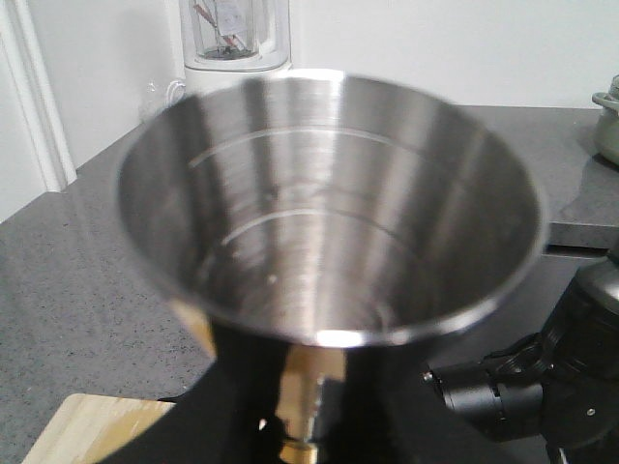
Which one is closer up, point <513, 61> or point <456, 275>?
point <456, 275>

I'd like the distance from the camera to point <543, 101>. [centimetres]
117.5 centimeters

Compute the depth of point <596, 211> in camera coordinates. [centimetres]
74.6 centimeters

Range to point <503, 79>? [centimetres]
115.8 centimeters

